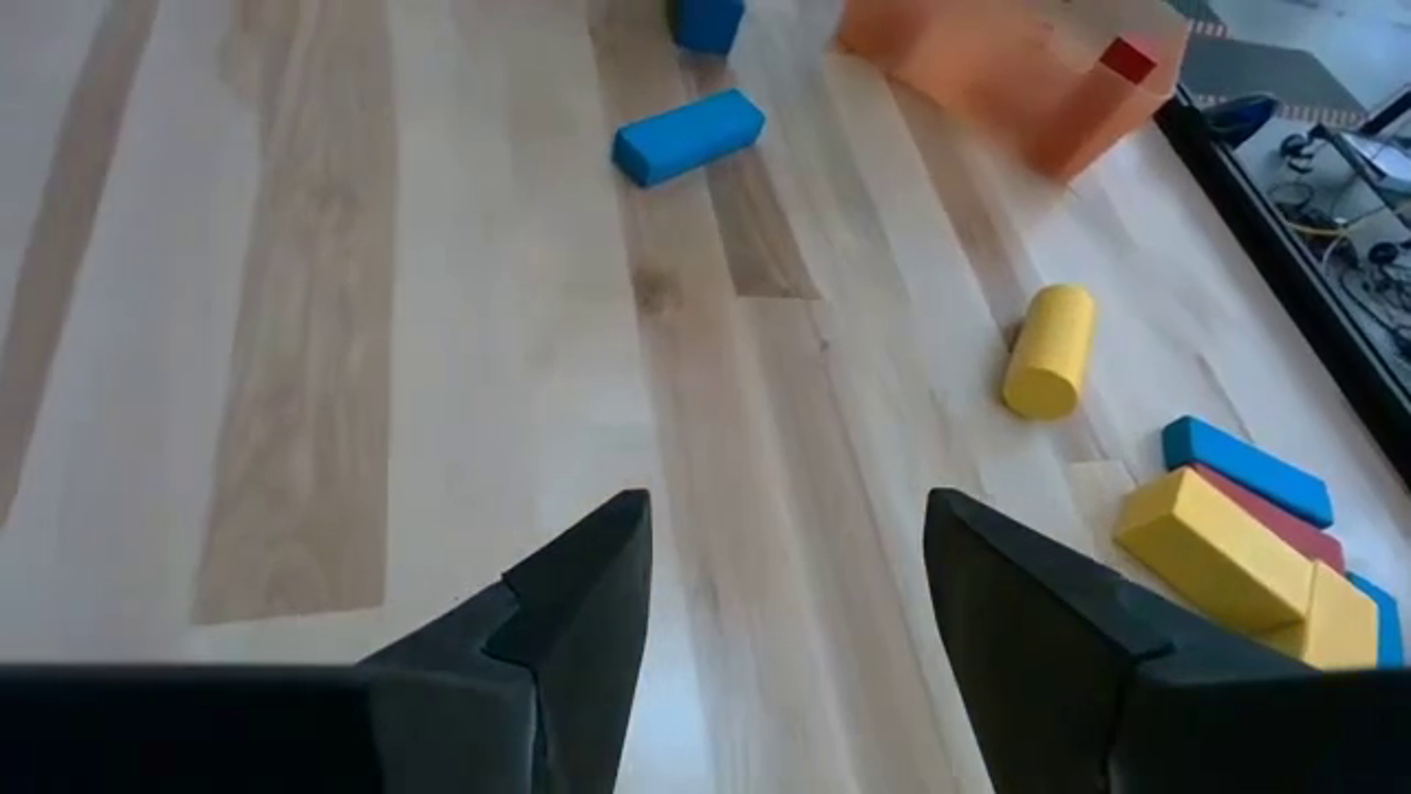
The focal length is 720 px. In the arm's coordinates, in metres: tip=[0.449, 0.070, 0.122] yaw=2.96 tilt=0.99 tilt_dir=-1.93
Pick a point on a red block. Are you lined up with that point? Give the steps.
Red block: pixel (1315, 543)
Spot straight below the gripper: (639, 699)
Offset right in the image ≈ 0.290 m
Offset up in the image ≈ 0.078 m
Image right, in the arm's axes = (cos(yaw), sin(yaw)) = (cos(2.96), sin(2.96)) = (-0.984, 0.181)
Image up, in the arm's axes = (-sin(yaw), cos(yaw)) = (-0.181, -0.984)
Move = offset right × image right + offset up × image up = 0.290 × (-0.984, 0.181) + 0.078 × (-0.181, -0.984) = (-0.299, -0.024) m
New position = tip + move = (0.449, 0.070) + (-0.299, -0.024) = (0.150, 0.046) m
Distance to move = √((-0.299)² + (-0.024)²) = 0.300 m
Lined up (within 0.02 m)? 0.300 ≥ 0.02, so no
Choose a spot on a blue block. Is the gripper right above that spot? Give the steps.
Blue block: pixel (673, 142)
Spot straight below the gripper: (639, 699)
Offset right in the image ≈ -0.004 m
Offset up in the image ≈ 0.227 m
Image right, in the arm's axes = (cos(yaw), sin(yaw)) = (cos(2.96), sin(2.96)) = (-0.984, 0.181)
Image up, in the arm's axes = (-sin(yaw), cos(yaw)) = (-0.181, -0.984)
Move = offset right × image right + offset up × image up = -0.004 × (-0.984, 0.181) + 0.227 × (-0.181, -0.984) = (-0.037, -0.224) m
New position = tip + move = (0.449, 0.070) + (-0.037, -0.224) = (0.412, -0.154) m
Distance to move = √((-0.037)² + (-0.224)²) = 0.227 m
Lined up (within 0.02 m)? 0.227 ≥ 0.02, so no
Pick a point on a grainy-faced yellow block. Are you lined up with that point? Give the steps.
Grainy-faced yellow block: pixel (1226, 563)
Spot straight below the gripper: (639, 699)
Offset right in the image ≈ 0.217 m
Offset up in the image ≈ 0.056 m
Image right, in the arm's axes = (cos(yaw), sin(yaw)) = (cos(2.96), sin(2.96)) = (-0.984, 0.181)
Image up, in the arm's axes = (-sin(yaw), cos(yaw)) = (-0.181, -0.984)
Move = offset right × image right + offset up × image up = 0.217 × (-0.984, 0.181) + 0.056 × (-0.181, -0.984) = (-0.224, -0.016) m
New position = tip + move = (0.449, 0.070) + (-0.224, -0.016) = (0.225, 0.054) m
Distance to move = √((-0.224)² + (-0.016)²) = 0.225 m
Lined up (within 0.02 m)? 0.225 ≥ 0.02, so no
